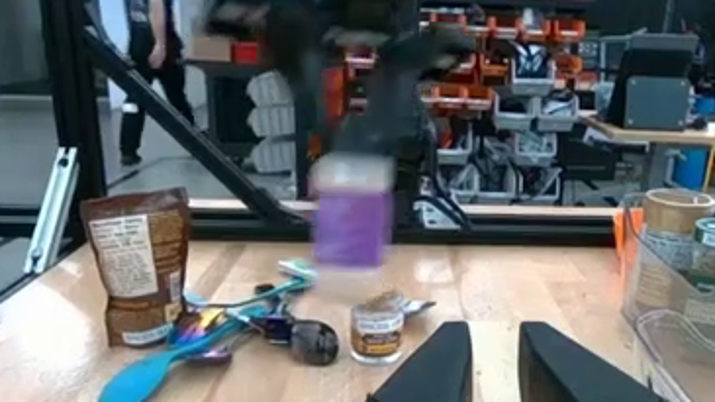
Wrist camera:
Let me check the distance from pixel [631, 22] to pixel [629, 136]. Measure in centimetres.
distance from pixel [631, 22] to pixel [629, 136] is roughly 274.9 cm
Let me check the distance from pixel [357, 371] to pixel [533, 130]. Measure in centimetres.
distance from pixel [357, 371] to pixel [533, 130] is roughly 191.5 cm
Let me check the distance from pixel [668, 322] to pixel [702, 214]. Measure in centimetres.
distance from pixel [668, 322] to pixel [702, 214] is roughly 9.2 cm
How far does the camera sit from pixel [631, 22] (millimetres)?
Measured from the camera, pixel [631, 22] is 4444 mm away.
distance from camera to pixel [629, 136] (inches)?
The depth of pixel [629, 136] is 83.7 in.
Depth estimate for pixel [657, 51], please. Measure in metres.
From the viewpoint of this photo, pixel [657, 51] is 2.113 m away.
